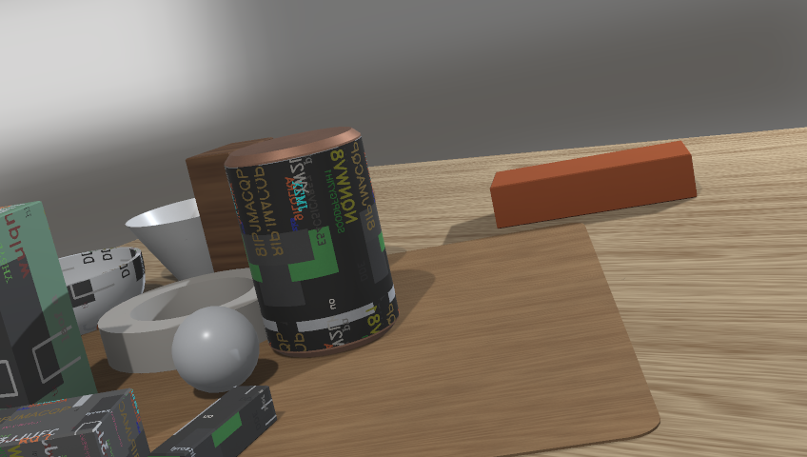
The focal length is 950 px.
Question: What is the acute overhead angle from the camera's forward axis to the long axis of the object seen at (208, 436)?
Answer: about 26 deg

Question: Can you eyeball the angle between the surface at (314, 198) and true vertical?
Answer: about 0 deg

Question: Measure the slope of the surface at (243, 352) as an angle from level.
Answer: about 90 deg

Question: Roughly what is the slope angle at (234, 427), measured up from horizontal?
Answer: about 90 deg

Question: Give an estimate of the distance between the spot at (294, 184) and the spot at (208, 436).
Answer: about 14 centimetres

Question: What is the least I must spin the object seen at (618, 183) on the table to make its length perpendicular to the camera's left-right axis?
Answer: about 78 deg

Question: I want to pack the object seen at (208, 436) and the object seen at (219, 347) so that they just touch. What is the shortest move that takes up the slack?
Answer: about 3 centimetres

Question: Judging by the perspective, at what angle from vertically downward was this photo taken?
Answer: about 78 deg

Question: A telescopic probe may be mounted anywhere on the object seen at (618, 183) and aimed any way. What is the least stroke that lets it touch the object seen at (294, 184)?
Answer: about 17 centimetres

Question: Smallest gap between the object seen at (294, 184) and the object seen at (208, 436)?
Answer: about 7 centimetres

